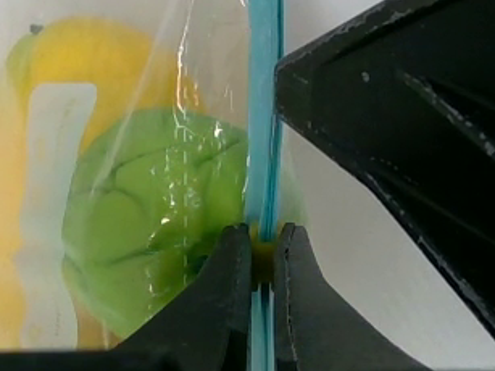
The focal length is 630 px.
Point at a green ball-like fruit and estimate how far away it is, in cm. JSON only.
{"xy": [157, 192], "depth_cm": 14.7}
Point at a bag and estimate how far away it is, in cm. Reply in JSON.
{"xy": [128, 145], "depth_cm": 15.0}
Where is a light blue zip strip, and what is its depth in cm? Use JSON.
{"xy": [263, 55], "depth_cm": 14.2}
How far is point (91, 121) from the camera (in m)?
0.168
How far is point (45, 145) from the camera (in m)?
0.188
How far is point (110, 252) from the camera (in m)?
0.149
